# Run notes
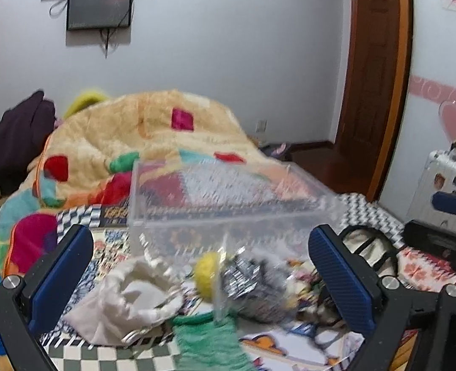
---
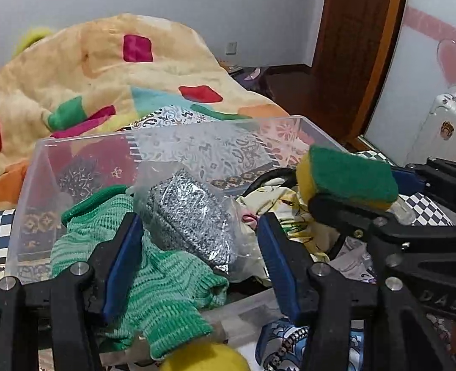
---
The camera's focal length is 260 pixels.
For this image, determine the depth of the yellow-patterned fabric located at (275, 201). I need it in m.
About 0.194 metres.
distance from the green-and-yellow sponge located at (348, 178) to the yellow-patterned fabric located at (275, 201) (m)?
Close to 0.065 metres.
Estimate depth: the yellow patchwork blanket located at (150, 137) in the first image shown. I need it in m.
0.778 metres or so.
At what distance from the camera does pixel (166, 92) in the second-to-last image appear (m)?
That's 0.911 metres.
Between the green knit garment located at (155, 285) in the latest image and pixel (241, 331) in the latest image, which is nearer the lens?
Closer: the green knit garment located at (155, 285) in the latest image
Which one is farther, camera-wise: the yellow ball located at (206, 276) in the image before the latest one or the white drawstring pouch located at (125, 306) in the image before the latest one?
The yellow ball lies farther out.
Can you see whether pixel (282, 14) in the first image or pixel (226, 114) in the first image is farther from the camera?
pixel (282, 14) in the first image
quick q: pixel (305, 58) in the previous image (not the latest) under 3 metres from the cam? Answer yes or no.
Yes.
